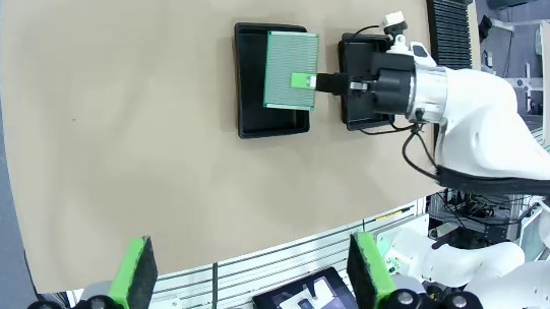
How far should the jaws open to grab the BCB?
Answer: 7.8 cm
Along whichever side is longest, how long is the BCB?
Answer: 11.9 cm
